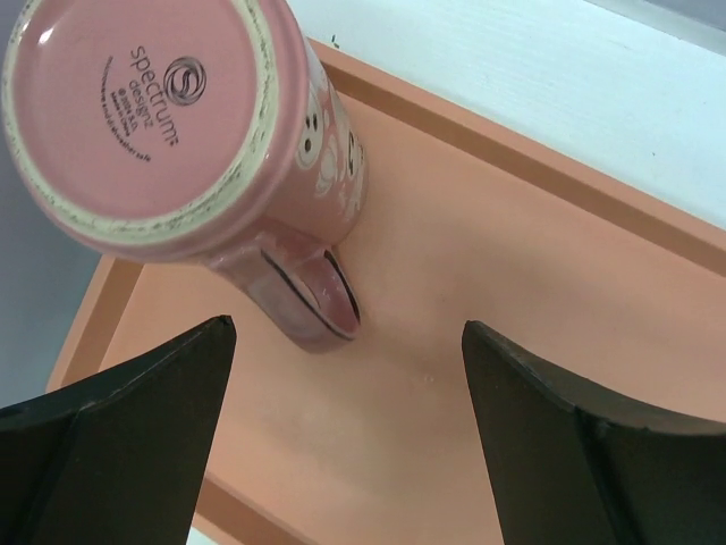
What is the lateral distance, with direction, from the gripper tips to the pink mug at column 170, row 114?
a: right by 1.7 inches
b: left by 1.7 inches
b
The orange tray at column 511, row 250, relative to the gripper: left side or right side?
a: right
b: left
a
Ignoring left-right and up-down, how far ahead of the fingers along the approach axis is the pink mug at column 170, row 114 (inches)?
0.7 inches.
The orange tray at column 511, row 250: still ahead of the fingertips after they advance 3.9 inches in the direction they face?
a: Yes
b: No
b
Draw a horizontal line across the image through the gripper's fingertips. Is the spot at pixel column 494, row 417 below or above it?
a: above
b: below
b
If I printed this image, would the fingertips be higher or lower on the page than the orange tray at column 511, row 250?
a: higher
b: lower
b
